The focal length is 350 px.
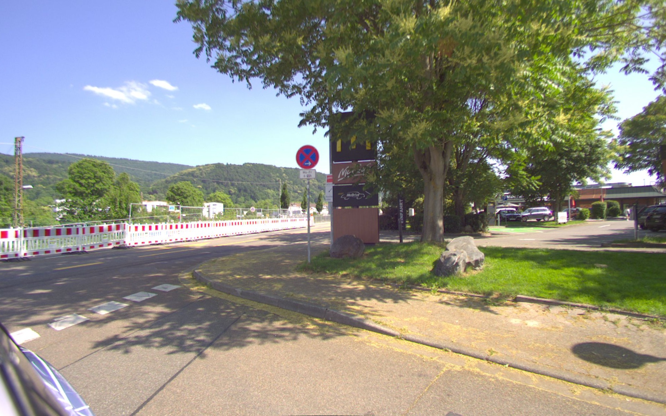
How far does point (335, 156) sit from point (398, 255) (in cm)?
424

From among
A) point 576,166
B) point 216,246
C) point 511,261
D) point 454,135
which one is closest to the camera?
point 511,261

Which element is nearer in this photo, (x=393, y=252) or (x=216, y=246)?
(x=393, y=252)

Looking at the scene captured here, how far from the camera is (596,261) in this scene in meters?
6.78

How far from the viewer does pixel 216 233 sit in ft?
72.9

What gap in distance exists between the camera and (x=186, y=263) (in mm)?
10721

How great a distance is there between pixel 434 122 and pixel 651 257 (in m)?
5.34

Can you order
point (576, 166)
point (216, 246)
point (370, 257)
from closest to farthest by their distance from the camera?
point (370, 257)
point (216, 246)
point (576, 166)

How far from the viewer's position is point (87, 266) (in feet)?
32.0

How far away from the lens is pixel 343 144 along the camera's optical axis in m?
11.2

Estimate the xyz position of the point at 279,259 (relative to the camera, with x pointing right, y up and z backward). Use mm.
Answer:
(-1366, -1452, -9770)

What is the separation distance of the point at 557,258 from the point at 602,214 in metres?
42.8

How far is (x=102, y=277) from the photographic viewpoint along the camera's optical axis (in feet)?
26.5

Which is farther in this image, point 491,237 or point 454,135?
point 491,237

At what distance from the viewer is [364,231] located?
10.9 m

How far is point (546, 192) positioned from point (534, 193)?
2.25 m

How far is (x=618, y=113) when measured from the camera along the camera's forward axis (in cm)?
1003

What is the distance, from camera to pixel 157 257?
1202 cm

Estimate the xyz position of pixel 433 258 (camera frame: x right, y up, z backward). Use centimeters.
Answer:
(235, -111, -771)

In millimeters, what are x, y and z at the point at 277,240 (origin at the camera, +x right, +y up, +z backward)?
(-3034, -1940, -20814)

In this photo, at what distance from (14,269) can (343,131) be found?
957cm

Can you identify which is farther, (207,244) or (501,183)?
(501,183)

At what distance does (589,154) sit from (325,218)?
133 feet
